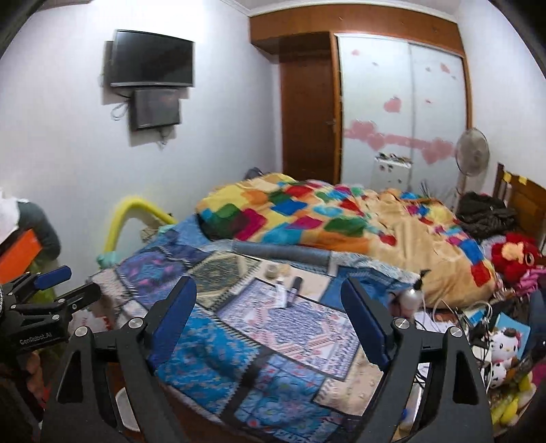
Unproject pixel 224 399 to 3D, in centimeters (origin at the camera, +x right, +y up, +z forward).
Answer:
(-9.0, -36.8, 32.6)

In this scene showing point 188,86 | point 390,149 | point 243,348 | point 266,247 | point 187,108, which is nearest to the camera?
point 243,348

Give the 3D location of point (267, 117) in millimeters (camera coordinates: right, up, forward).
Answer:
(7, 1468, 2605)

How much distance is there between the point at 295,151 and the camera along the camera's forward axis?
9.563 ft

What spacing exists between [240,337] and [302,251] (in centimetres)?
36.8

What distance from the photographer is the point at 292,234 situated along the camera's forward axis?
2.410ft

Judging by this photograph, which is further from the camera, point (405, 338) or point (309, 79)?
point (309, 79)

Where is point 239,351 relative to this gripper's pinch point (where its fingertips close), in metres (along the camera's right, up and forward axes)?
(-0.056, -0.222, 0.244)

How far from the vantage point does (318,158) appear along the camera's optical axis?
9.156 feet

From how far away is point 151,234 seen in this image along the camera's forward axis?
53.93 inches

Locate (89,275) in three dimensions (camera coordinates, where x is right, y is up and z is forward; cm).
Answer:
(-109.9, -31.3, 93.2)

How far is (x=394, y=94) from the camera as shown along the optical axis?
151.2cm

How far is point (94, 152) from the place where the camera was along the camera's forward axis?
86.4cm

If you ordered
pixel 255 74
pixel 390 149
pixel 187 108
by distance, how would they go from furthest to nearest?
pixel 255 74 → pixel 390 149 → pixel 187 108

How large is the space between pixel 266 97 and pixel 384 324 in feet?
9.866

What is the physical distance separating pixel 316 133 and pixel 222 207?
2.256 meters

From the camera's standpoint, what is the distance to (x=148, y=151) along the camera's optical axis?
4.027 feet

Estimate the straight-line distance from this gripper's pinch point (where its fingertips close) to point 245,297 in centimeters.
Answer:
41.8

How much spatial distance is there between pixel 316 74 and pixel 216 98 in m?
1.532

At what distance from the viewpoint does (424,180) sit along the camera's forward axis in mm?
1721

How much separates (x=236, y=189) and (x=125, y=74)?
102.8 centimetres

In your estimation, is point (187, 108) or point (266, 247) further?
point (187, 108)

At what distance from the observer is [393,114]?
161.4 cm

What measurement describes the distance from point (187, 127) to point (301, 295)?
1.559 m

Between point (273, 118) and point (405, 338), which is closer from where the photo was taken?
point (405, 338)

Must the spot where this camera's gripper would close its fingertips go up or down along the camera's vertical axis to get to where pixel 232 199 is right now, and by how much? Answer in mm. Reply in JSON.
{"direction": "up", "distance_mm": 157}

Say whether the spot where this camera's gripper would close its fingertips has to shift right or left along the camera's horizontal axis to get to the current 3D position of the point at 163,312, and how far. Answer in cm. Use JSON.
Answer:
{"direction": "left", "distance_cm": 5.0}
